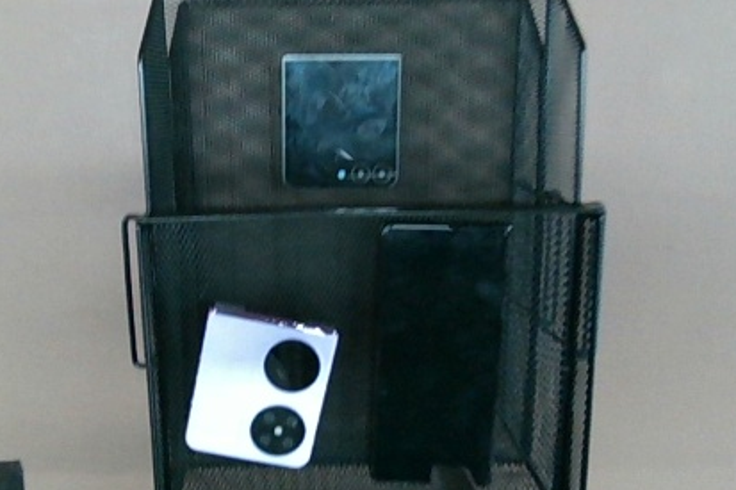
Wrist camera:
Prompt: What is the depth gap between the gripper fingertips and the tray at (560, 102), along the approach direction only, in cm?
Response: 25.7 cm or so.

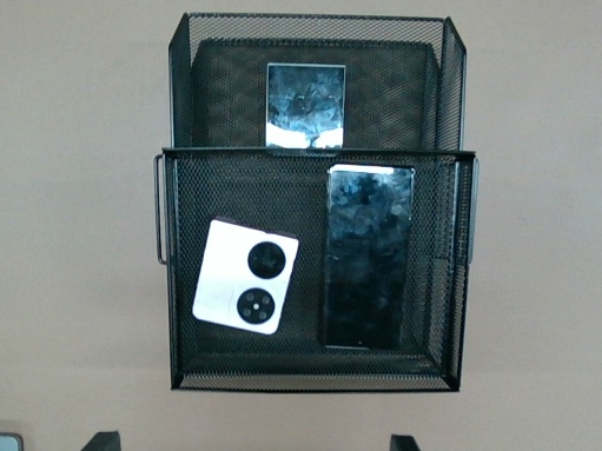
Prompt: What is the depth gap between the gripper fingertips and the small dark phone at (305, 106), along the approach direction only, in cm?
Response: 29.0 cm or so.

